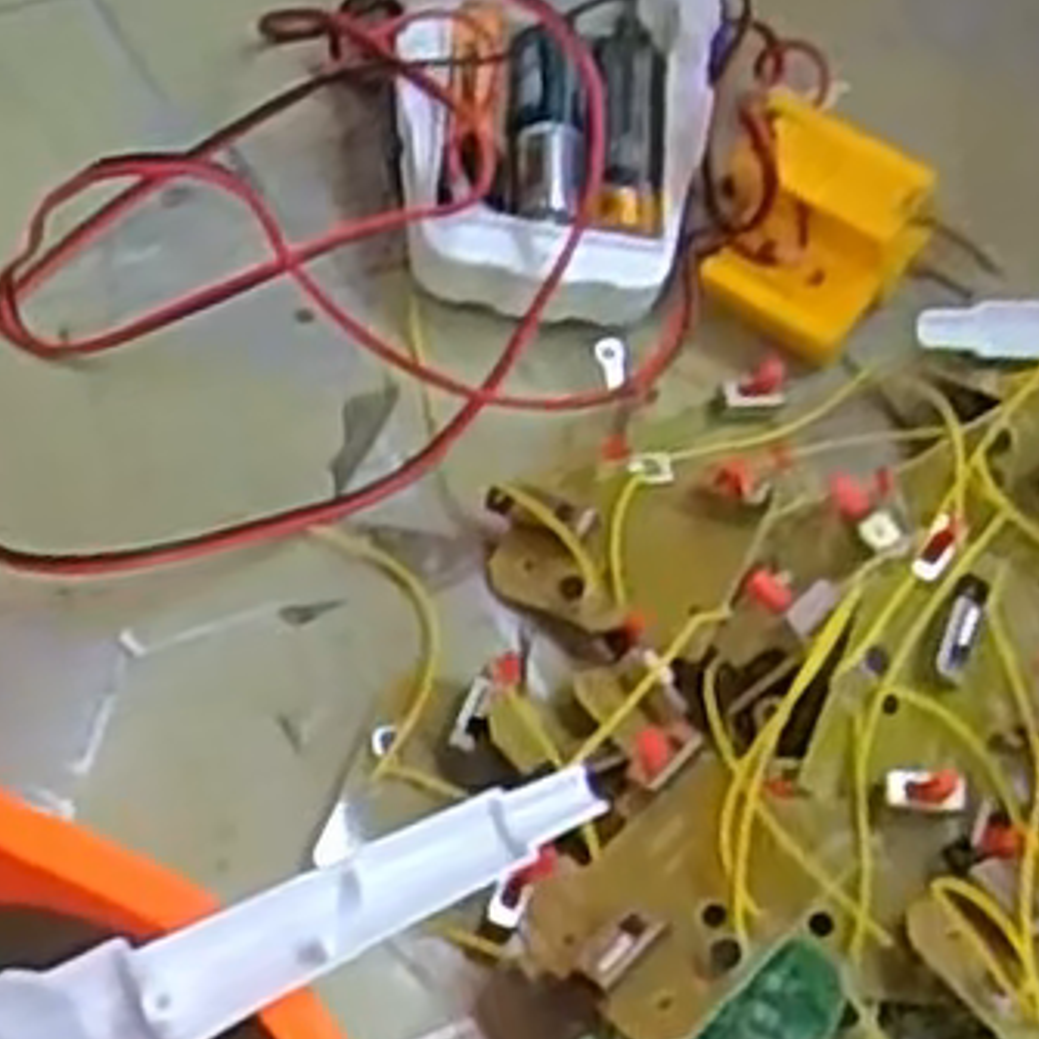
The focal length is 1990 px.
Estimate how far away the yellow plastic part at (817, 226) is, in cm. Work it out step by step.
Opposite edges: (871, 133), (758, 335)
True size ≈ 4.4 cm
Size in pixels = √((871 − 758)² + (335 − 133)²) = 231 px
Depth = focal length × true size / size in pixels = 1990 × 4.4 / 231 = 37.9 cm
